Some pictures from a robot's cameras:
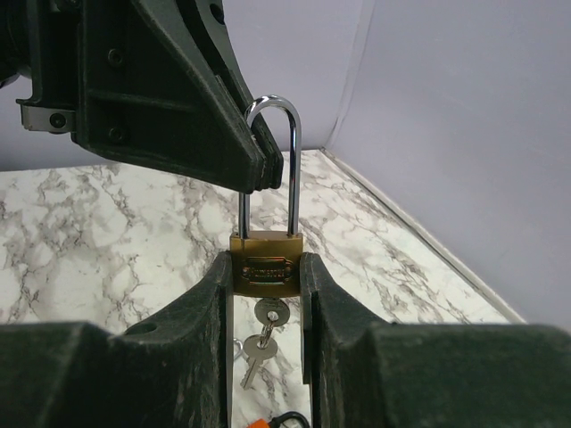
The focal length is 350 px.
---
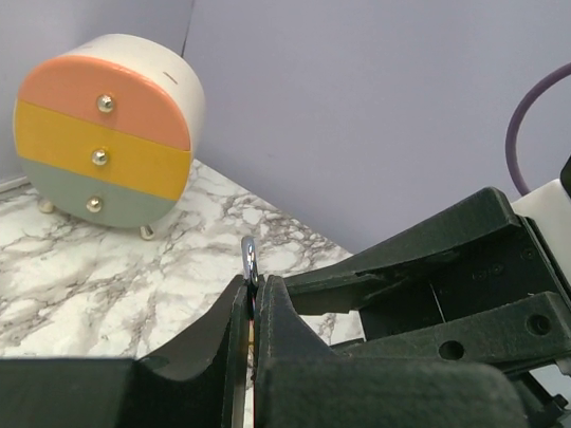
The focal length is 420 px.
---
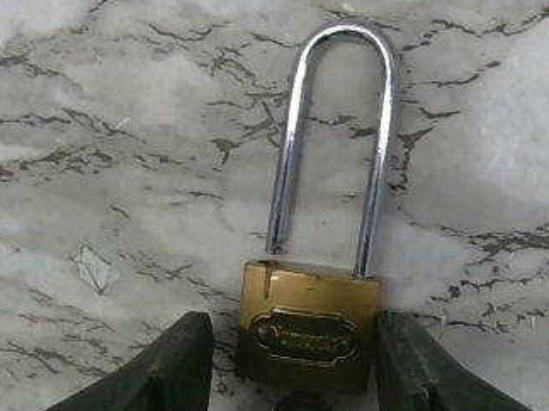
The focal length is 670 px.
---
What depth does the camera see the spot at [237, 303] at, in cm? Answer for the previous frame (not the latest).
11.1 cm
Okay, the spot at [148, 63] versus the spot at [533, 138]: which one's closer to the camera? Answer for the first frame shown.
The spot at [148, 63]
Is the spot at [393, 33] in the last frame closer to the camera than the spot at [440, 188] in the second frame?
Yes
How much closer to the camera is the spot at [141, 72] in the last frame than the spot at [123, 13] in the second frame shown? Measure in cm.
52.9 cm
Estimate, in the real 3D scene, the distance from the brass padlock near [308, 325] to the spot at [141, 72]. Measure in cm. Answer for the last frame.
6.9 cm
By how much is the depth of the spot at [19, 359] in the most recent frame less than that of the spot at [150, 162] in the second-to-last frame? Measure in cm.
39.0 cm
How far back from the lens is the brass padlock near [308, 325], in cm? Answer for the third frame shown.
14.6 cm
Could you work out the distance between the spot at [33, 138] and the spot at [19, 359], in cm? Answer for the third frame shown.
5.4 cm
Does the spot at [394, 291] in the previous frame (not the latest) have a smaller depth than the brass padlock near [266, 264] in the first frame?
No
